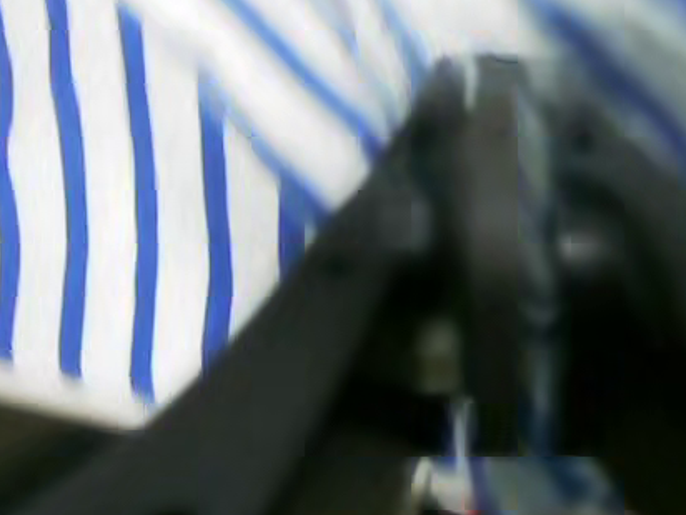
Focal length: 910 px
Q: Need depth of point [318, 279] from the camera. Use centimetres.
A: 8.6 centimetres
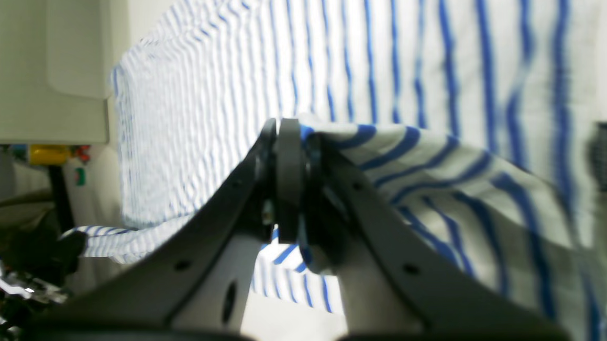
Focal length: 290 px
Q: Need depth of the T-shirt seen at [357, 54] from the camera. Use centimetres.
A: 21.2 centimetres
